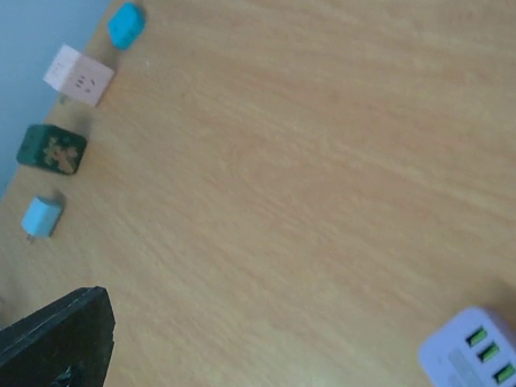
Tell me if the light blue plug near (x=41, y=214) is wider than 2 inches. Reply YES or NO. NO
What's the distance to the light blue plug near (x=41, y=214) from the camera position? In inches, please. Its depth is about 22.5 inches.
